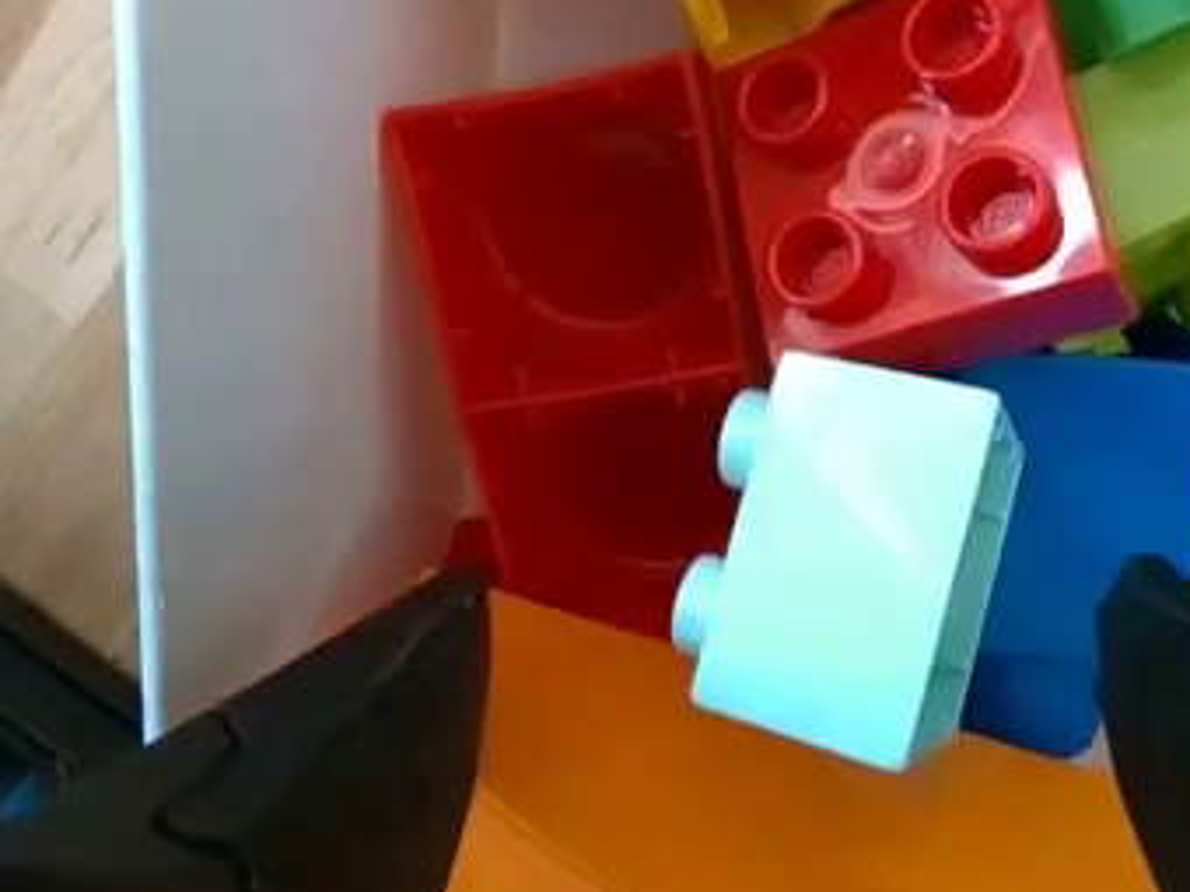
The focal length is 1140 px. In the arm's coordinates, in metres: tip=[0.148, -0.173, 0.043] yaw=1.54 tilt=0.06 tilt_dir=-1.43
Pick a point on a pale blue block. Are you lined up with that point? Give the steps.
Pale blue block: at (855, 564)
Spot straight below the gripper: (787, 606)
Offset right in the image ≈ 0.005 m
Offset up in the image ≈ 0.011 m
Image right, in the arm's axes = (cos(yaw), sin(yaw)) = (cos(1.54), sin(1.54)) = (0.031, 1.000)
Image up, in the arm's axes = (-sin(yaw), cos(yaw)) = (-1.000, 0.031)
Move = offset right · image right + offset up · image up = 0.005 · (0.031, 1.000) + 0.011 · (-1.000, 0.031) = (-0.011, 0.005) m
New position = tip + move = (0.148, -0.173) + (-0.011, 0.005) = (0.137, -0.168) m
Distance to move = √((-0.011)² + 0.005²) = 0.012 m
Lined up (within 0.02 m)? 0.012 < 0.02, so yes
